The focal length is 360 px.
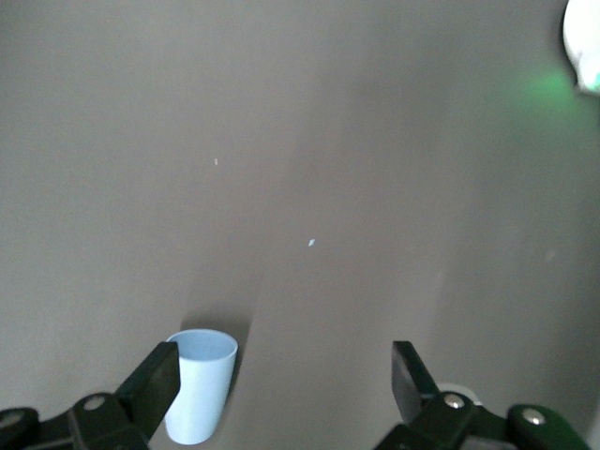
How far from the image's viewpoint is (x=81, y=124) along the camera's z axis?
40.2 cm

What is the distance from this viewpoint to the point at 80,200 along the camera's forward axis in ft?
1.328

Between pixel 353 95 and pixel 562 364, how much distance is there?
0.542 meters

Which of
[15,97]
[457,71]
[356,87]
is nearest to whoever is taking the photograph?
[15,97]

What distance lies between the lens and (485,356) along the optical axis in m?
0.545

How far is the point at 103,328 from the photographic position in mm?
416

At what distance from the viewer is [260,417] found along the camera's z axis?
46.5 centimetres

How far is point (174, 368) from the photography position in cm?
14.7

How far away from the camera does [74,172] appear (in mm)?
402

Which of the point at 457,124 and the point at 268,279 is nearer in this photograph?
the point at 268,279

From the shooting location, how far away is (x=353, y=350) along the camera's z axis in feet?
1.617

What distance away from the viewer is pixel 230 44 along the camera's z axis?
437 millimetres

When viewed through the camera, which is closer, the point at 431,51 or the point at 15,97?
the point at 15,97

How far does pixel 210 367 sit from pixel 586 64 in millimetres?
663

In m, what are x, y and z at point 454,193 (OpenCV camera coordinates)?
(0.218, -0.047, 0.521)

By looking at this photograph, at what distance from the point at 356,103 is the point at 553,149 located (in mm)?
333

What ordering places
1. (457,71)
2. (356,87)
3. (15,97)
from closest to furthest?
(15,97) → (356,87) → (457,71)

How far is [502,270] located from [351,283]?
0.802 ft

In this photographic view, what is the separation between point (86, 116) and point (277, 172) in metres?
0.223

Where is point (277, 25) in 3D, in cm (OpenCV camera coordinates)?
(-3.1, -25.1, 45.1)

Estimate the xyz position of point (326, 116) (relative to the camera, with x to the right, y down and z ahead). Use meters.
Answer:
(0.031, -0.143, 0.471)

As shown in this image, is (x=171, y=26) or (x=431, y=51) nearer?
(x=171, y=26)

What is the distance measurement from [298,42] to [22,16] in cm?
30.3
